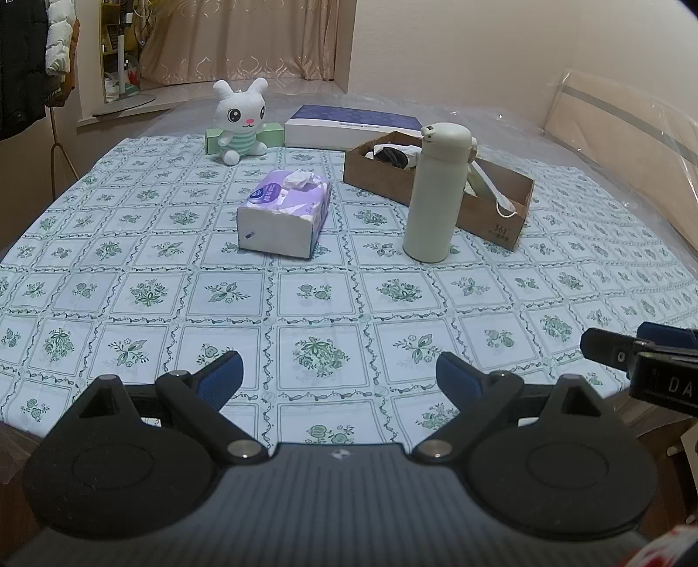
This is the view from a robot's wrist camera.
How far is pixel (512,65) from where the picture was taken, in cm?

129.0cm

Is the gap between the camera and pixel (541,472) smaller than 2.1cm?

No

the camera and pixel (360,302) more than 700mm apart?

No

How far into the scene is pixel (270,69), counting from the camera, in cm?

184.1cm

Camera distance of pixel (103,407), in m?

0.073m

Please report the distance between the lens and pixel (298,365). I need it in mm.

292mm

